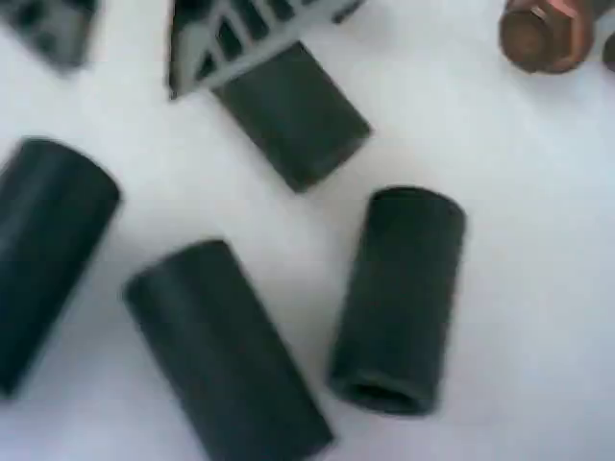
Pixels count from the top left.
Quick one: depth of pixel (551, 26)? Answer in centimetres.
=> 11.9 centimetres
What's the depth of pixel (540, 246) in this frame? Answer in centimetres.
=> 17.4 centimetres
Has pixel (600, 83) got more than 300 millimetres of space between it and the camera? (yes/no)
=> no
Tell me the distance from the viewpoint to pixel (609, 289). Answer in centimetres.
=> 17.6 centimetres
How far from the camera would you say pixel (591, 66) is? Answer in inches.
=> 5.9 inches
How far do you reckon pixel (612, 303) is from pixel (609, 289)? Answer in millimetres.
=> 7 millimetres
